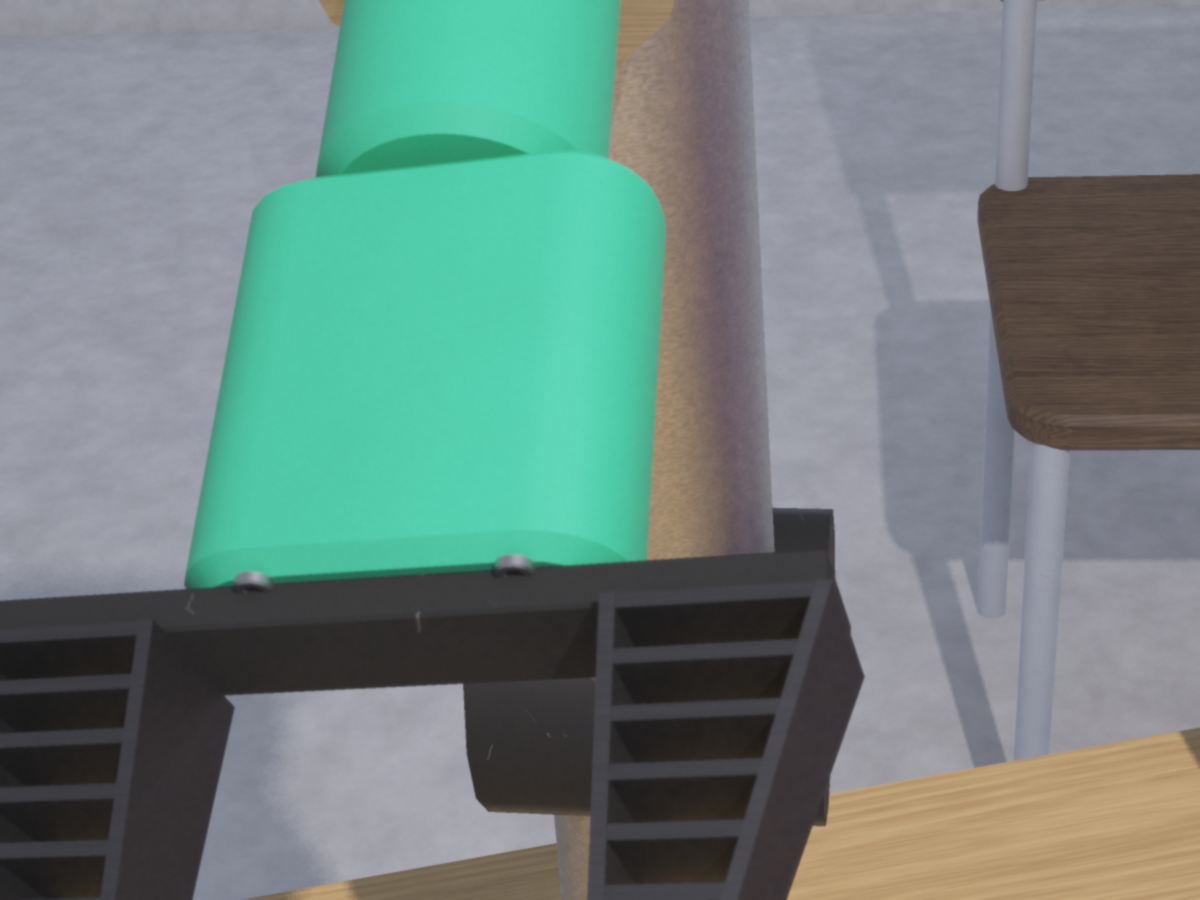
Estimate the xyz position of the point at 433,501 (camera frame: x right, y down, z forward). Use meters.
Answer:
(-0.020, 0.006, 0.259)

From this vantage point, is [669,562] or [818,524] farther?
[818,524]

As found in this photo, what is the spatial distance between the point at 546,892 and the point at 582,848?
199 mm

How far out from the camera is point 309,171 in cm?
310.0

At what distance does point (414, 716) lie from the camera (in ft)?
6.55

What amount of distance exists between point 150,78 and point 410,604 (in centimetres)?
334.1

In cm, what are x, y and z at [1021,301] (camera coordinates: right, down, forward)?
(33.2, -11.7, 166.1)

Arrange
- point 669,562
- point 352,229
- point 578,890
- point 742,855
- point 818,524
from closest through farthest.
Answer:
point 742,855 → point 669,562 → point 352,229 → point 818,524 → point 578,890

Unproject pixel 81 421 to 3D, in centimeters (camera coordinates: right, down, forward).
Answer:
(-61.7, -3.4, 251.2)

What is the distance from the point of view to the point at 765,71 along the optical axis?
332.8cm

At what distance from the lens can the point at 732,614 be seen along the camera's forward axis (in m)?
0.25

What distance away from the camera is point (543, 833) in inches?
72.73

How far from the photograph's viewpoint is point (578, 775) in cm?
50.6

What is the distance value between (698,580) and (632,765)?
0.02m

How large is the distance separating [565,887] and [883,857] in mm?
207

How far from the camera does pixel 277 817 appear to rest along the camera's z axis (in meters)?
1.89

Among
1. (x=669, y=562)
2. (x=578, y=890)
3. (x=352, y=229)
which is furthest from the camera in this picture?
(x=578, y=890)

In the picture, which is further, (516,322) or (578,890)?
(578,890)

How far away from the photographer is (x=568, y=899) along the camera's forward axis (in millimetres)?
562

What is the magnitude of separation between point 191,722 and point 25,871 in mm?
28

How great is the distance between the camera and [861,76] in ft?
10.78

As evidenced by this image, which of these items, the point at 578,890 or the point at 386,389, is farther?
the point at 578,890

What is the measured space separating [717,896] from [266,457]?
0.08m
